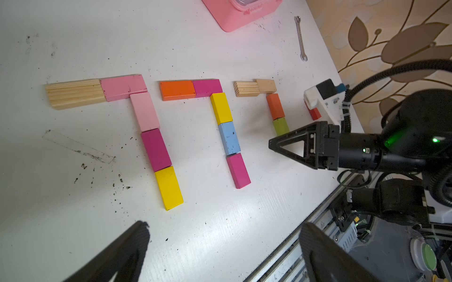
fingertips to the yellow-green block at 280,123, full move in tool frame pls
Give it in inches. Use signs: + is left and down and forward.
(-5.4, 2.1, 12.0)
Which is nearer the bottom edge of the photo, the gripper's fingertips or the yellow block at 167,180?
The gripper's fingertips.
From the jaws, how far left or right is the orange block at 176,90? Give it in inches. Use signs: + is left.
3.4
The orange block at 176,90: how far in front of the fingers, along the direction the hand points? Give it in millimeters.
231
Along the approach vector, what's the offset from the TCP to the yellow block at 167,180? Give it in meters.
0.130
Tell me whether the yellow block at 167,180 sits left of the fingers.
Yep.
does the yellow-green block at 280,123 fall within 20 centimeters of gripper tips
Nope.
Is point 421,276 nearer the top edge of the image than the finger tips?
Nope.
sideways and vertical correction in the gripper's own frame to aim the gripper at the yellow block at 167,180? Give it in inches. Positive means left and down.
(3.5, 2.9)
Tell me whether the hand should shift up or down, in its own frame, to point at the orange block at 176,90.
up
